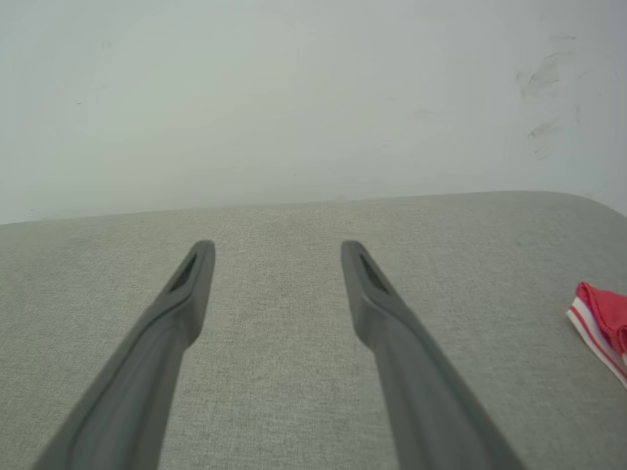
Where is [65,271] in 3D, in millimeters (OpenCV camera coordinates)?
(-294, 43, 343)

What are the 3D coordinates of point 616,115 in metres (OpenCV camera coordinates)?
(0.506, -0.200, 0.568)

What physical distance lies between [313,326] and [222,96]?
0.479 m

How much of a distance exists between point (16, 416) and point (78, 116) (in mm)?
601

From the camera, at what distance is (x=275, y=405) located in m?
0.205

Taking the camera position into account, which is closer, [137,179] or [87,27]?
[87,27]

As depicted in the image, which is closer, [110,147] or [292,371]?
[292,371]

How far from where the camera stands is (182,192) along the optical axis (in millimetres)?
674

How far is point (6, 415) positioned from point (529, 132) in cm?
77.8

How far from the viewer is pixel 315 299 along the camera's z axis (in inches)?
11.11

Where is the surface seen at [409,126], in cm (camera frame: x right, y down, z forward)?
(16.9, -19.3, 58.8)

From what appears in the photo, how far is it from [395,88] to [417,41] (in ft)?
0.241

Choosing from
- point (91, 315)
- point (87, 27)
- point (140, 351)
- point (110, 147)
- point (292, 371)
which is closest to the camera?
point (140, 351)

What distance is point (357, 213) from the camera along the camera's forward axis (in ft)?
1.372

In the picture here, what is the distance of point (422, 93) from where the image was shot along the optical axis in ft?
1.830

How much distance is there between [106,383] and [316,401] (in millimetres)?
175

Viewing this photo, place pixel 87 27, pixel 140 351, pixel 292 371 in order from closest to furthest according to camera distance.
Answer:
pixel 140 351 < pixel 292 371 < pixel 87 27

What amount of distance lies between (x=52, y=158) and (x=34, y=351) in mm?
592

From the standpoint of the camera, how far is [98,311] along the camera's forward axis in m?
0.282

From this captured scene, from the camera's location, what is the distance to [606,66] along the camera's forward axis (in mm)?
530

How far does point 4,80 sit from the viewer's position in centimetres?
55.1

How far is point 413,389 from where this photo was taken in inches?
2.62

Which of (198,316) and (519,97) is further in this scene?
(519,97)
